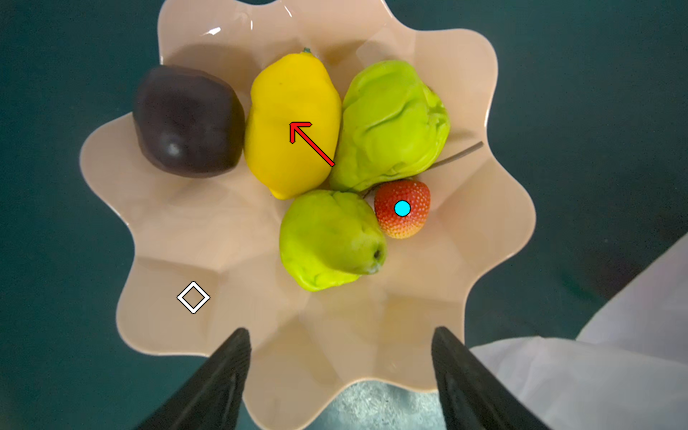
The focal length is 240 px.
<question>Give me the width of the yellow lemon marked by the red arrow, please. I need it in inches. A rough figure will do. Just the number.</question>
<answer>2</answer>
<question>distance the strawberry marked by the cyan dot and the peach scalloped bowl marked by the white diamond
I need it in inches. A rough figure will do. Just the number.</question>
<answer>6</answer>
